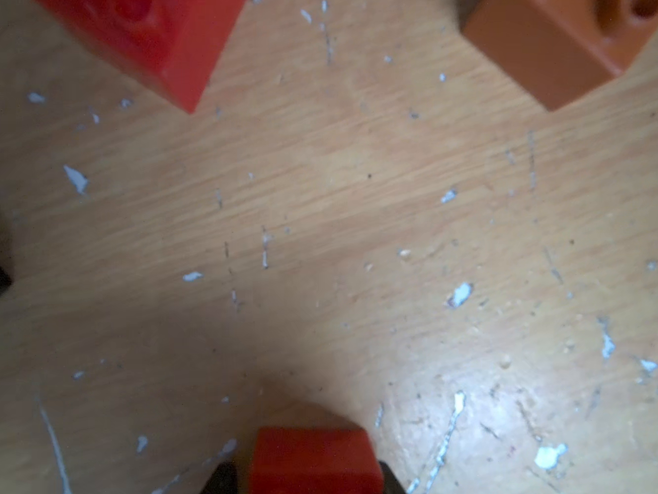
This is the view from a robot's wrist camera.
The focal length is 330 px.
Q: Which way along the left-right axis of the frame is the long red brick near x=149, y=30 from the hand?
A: left
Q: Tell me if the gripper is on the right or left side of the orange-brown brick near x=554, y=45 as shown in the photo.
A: left
